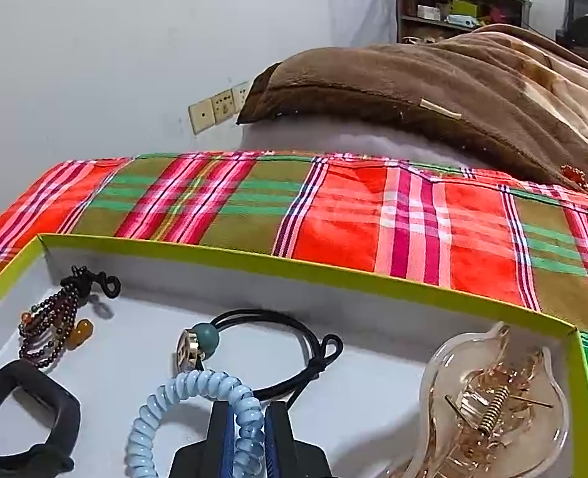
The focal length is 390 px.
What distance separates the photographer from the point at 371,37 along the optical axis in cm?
172.5

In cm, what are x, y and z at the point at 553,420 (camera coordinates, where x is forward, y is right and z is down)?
(7.9, 7.4, 4.4)

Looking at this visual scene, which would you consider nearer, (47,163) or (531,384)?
(531,384)

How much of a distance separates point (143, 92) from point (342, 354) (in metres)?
0.942

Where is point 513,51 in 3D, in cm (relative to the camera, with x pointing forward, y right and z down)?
(65.1, 46.8, -42.0)

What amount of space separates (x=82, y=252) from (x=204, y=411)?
0.376 feet

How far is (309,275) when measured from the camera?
0.154 m

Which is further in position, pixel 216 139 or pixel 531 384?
pixel 216 139

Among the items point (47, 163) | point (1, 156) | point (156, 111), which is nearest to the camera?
point (1, 156)

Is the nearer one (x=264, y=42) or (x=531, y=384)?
(x=531, y=384)

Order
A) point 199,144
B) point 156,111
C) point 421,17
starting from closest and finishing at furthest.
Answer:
point 156,111
point 199,144
point 421,17

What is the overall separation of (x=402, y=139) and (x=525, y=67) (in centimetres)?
45.0

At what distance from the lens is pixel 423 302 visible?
0.465 feet

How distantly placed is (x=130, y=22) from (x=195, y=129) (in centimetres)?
38.6

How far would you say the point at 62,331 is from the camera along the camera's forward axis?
0.164m

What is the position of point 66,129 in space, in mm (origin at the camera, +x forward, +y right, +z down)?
(749, -502, -275)

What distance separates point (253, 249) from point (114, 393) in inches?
3.89

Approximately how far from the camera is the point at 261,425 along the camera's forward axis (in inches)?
4.49

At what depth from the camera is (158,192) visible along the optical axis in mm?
259

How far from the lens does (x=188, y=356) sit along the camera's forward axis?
144 mm

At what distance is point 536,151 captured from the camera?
348 millimetres

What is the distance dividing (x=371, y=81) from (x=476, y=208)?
201 mm

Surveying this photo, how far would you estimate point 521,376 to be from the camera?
96 millimetres
